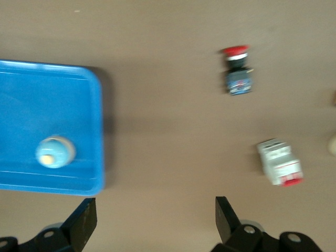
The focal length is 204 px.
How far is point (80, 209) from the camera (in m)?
0.13
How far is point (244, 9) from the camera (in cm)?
33.2
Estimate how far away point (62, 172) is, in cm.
43.9
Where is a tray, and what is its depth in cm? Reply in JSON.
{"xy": [52, 116], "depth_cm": 39.5}
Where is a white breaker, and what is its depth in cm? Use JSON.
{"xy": [279, 164], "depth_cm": 35.7}
